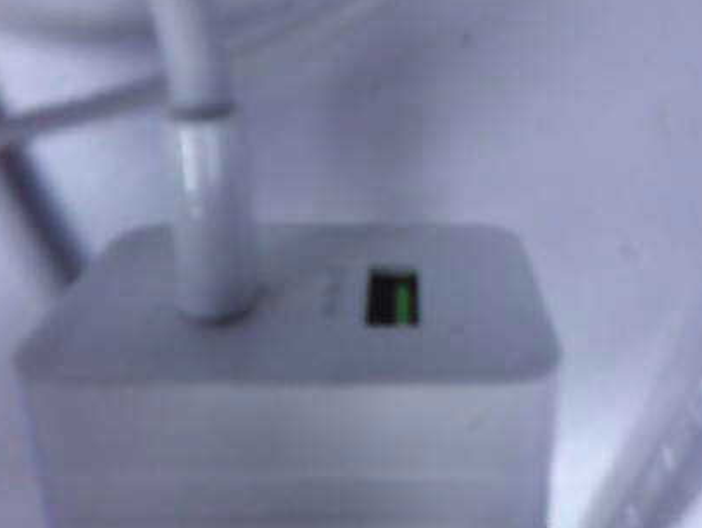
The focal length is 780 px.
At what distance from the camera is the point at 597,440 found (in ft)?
0.497

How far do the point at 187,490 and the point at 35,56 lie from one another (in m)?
0.078

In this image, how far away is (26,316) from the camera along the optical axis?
0.473 ft

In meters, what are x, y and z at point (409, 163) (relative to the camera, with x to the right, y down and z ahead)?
(0.009, -0.016, 0.124)

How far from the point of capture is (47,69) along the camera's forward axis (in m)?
0.121

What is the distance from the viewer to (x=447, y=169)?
0.124 metres

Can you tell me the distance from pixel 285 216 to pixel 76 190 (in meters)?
0.034

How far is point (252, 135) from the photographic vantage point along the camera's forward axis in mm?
124

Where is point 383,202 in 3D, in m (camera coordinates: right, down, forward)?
(0.005, -0.010, 0.128)

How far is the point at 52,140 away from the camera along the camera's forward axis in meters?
0.126

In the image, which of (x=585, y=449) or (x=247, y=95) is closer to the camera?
(x=247, y=95)

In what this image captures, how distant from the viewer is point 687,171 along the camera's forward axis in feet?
0.398

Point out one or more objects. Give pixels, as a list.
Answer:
- Type-C charging cable (202, 206)

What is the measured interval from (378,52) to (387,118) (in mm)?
10

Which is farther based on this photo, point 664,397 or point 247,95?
point 664,397

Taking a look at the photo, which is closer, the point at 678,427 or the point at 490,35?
the point at 490,35

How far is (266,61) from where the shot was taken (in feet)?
0.384
